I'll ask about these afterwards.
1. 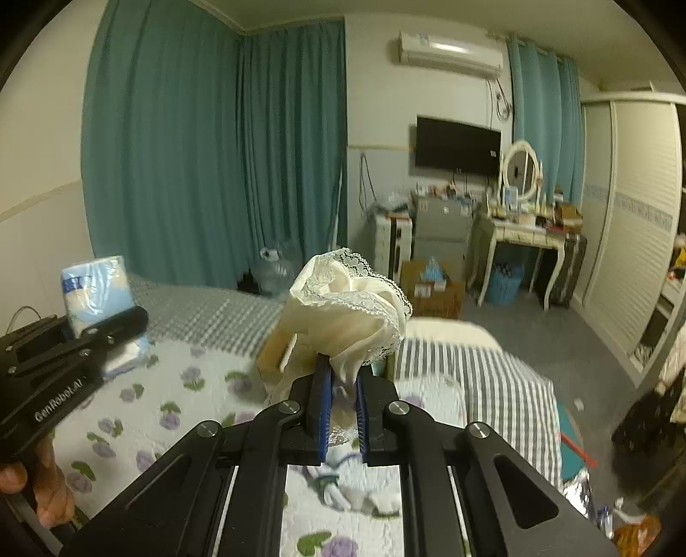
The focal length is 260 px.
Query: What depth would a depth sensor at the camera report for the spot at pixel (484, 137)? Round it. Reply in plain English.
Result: About 166 centimetres from the camera.
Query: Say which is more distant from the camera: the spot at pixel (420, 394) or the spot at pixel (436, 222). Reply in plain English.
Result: The spot at pixel (436, 222) is more distant.
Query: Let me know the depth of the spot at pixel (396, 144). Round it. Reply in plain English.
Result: Looks like 188 centimetres.
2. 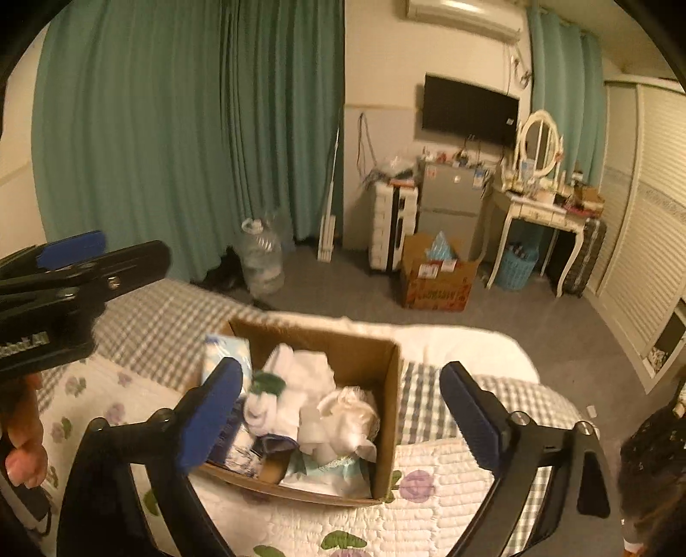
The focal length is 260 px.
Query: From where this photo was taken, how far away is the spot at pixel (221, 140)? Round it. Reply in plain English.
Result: Depth: 165 centimetres.
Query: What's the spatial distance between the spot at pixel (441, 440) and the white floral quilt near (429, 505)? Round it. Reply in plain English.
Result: 9 centimetres
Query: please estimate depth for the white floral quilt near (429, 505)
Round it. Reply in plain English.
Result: Estimated at 21 centimetres.
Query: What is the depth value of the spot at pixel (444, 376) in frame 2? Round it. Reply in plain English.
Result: It's roughly 10 centimetres from the lens.
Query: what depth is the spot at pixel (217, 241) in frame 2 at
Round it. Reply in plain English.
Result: Its depth is about 186 centimetres.
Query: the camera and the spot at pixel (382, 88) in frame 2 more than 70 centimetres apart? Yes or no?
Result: Yes.
